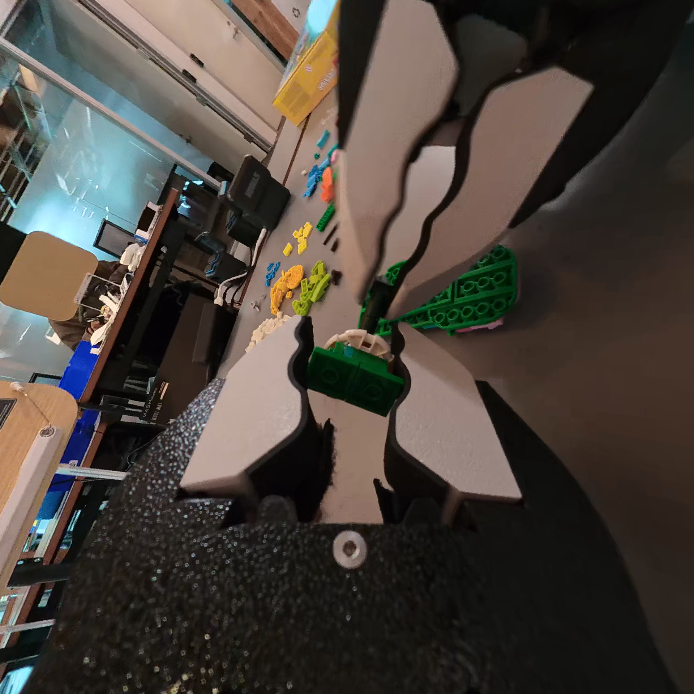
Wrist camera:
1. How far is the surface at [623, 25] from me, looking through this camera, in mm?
Close to 78 millimetres.
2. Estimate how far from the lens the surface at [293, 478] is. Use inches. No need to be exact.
Roughly 3 inches.
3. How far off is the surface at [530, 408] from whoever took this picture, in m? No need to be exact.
0.13 metres or so.
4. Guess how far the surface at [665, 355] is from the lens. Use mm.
108 millimetres, roughly.
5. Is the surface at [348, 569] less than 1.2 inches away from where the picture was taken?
No.
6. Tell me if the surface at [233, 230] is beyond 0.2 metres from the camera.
Yes.
